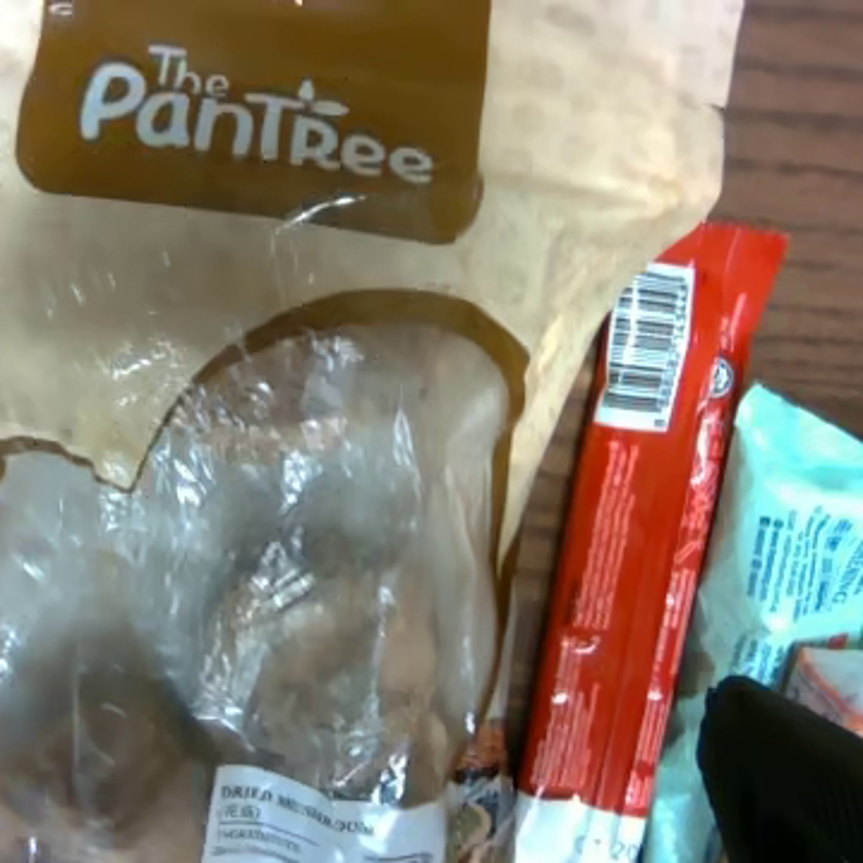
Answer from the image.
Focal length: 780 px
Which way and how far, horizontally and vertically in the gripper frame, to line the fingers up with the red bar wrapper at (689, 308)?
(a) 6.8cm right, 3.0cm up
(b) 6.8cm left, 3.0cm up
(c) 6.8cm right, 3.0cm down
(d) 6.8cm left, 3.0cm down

(a) 6.8cm right, 3.0cm up

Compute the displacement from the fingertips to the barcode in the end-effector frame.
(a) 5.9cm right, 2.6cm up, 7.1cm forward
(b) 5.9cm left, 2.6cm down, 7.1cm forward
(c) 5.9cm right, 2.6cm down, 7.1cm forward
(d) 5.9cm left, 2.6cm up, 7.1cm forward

(a) 5.9cm right, 2.6cm up, 7.1cm forward

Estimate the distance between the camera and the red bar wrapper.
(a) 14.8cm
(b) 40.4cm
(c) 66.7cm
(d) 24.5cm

(a) 14.8cm

